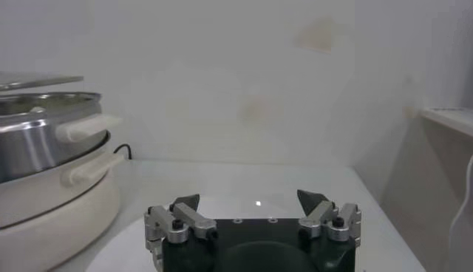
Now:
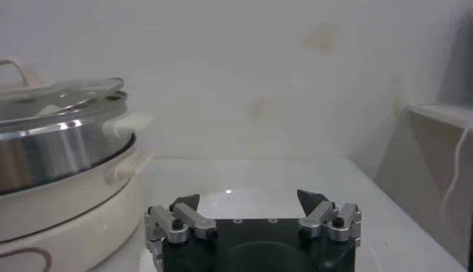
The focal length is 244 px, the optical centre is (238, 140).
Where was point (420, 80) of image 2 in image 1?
[436, 81]
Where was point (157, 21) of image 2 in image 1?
[149, 23]
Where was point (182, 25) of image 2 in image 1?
[173, 26]
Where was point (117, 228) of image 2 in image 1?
[80, 230]
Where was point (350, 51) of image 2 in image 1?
[352, 49]
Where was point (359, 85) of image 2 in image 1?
[363, 86]
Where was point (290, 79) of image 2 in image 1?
[285, 80]
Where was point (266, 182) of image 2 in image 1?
[253, 189]
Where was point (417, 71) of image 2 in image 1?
[434, 70]
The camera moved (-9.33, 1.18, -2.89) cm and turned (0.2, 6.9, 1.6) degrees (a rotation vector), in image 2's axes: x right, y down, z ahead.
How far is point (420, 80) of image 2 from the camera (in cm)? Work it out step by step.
Same point in image 1: (436, 81)
Lens distortion: small
Without the rotation = (436, 81) rotated by (-0.2, -6.9, -1.6) degrees = (390, 82)
Parallax in x = 390 - 420 = -30 px
Pixels from centre = 390 - 238 = 152 px
Depth = (focal length × move right - pixels from centre × move ahead) / parallax = (244 × (-9.33) - 152 × (-2.89)) / (-30) = (-2276.52 - (-439.28)) / (-30) = -1837.24 / (-30) = 61.2 cm
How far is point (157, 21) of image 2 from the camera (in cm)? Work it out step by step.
Same point in image 1: (149, 23)
Lens distortion: small
Without the rotation = (149, 23) rotated by (-0.2, -6.9, -1.6) degrees = (111, 21)
Parallax in x = 111 - 157 = -46 px
Pixels from centre = 111 - 238 = -127 px
Depth = (focal length × move right - pixels from centre × move ahead) / parallax = (244 × (-9.33) - (-127) × (-2.89)) / (-46) = (-2276.52 - 367.03) / (-46) = -2643.55 / (-46) = 57.5 cm
